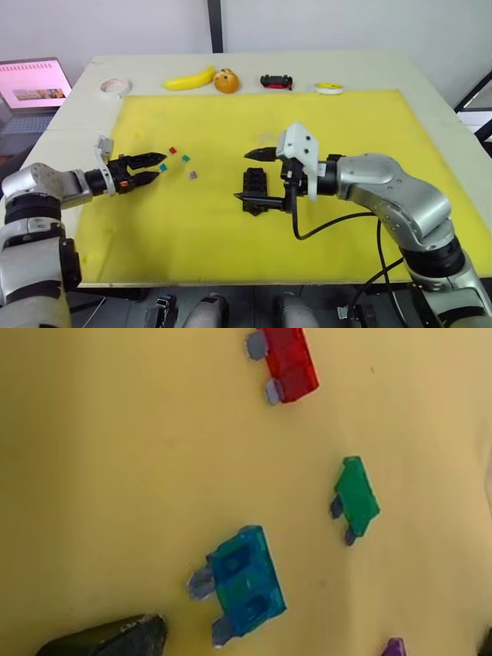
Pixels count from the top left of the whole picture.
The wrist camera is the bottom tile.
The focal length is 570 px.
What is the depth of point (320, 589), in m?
0.14
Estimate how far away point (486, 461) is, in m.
0.32
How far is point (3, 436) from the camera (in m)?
0.07
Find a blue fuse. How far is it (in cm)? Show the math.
Pixel: (243, 581)
Edges: (219, 545), (256, 627)
Span in pixels = sqrt((256 - 219)^2 + (627 - 545)^2) = 90 px
Real span: about 1.7 cm
Depth = focal length * real span / span in pixels = 570 * 1.7 / 90 = 10.8 cm
